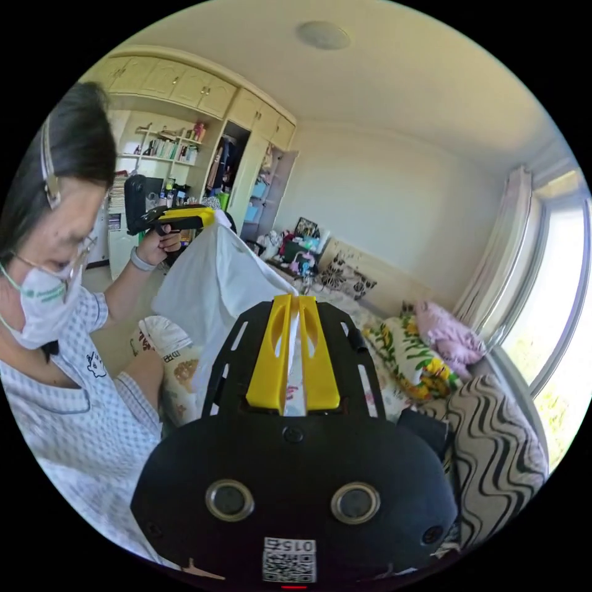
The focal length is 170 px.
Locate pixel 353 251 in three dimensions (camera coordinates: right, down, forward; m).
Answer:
(0.838, -0.647, 2.417)

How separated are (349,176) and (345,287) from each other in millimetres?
1697

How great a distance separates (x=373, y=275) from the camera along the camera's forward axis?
2.299 metres

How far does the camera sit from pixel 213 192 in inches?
87.05

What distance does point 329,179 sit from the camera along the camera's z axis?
2.367 m

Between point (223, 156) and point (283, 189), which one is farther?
point (283, 189)

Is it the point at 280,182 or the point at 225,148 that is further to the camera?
the point at 280,182

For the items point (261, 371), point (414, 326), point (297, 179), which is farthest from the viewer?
point (297, 179)

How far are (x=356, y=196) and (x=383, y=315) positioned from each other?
174.7 centimetres

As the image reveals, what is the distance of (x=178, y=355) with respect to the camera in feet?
2.531

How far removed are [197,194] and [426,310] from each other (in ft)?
10.681

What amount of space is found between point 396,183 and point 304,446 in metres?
2.813

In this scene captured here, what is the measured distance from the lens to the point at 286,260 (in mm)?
2627

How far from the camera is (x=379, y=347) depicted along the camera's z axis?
147.2 cm

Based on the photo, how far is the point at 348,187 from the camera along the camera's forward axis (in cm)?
224.6

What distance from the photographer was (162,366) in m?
0.659

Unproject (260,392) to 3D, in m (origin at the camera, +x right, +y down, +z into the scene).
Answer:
(-0.014, 0.037, 0.060)

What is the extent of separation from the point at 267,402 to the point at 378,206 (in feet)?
8.845

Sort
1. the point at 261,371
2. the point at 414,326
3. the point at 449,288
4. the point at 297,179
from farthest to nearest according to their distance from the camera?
the point at 297,179
the point at 449,288
the point at 414,326
the point at 261,371

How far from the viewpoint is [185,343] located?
2.777 feet

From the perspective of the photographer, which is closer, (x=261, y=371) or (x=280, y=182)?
(x=261, y=371)

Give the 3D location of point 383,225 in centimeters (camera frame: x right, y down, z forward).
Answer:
(122.3, -98.0, 213.9)

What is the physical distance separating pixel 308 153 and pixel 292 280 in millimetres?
2259
